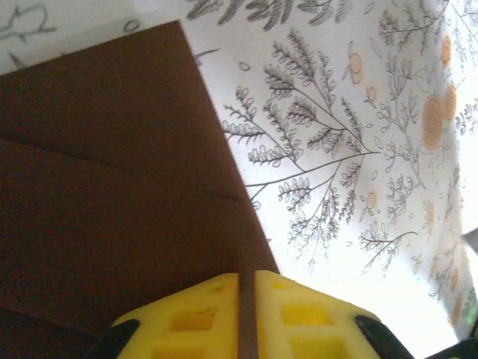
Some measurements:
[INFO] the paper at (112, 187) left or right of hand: left
